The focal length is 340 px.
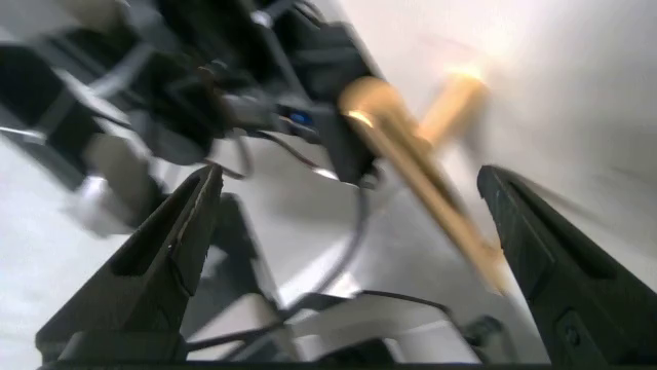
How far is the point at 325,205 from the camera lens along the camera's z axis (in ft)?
2.81

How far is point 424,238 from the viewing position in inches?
32.23

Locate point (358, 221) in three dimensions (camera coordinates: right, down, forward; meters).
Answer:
(0.088, 0.106, 0.941)

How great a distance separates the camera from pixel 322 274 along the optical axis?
3.066 feet

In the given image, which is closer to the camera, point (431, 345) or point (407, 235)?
point (431, 345)

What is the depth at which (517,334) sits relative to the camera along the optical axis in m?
0.62

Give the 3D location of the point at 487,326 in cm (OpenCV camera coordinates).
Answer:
(25.1, 22.4, 52.2)

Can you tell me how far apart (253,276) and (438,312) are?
293 millimetres

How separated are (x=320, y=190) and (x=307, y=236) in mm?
162

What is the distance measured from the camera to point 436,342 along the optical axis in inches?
19.28

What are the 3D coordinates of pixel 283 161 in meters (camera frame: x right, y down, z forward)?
(-0.093, -0.046, 0.721)

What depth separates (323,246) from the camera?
37.65 inches

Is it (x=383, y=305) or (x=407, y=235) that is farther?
(x=407, y=235)

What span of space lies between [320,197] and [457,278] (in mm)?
362

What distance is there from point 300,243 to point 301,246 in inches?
0.50

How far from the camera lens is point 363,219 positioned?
939mm

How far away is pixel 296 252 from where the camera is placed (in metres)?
0.93

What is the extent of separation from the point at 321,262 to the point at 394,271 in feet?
0.74

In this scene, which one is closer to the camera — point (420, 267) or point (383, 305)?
point (383, 305)

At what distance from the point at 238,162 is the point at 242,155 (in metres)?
0.02

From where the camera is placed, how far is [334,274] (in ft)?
2.99
